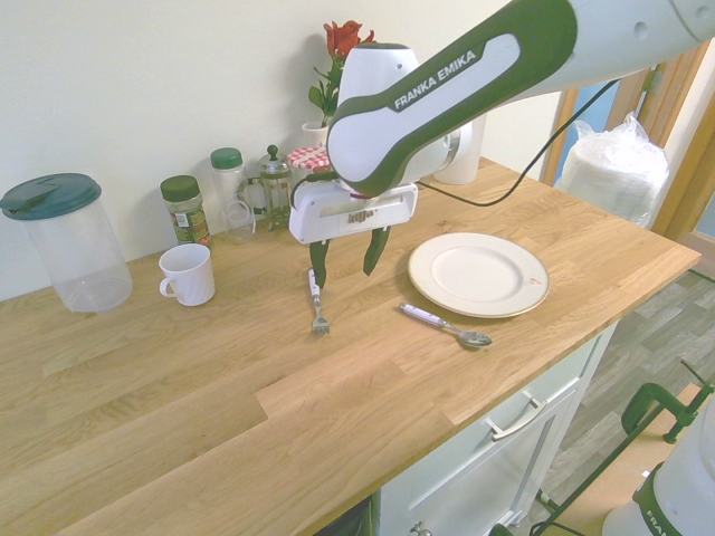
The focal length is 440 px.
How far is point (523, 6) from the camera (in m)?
0.31
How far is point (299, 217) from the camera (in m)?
0.58
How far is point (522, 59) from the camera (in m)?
0.32
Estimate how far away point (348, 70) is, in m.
0.51
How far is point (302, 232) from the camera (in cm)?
59.4
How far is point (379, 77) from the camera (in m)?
0.50
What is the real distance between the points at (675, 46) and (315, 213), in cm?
40.4
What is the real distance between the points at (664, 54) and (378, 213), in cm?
38.8
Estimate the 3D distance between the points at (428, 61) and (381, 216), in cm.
30.4
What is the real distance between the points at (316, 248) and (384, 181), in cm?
23.6
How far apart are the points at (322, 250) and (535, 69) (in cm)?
38.9
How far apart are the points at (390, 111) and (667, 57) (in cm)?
21.3
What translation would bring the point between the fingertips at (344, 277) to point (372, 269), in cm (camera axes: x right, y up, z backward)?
4.6, 1.3, -0.7
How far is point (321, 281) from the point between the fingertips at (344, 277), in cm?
5.0
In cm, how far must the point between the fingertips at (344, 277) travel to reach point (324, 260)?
7.3
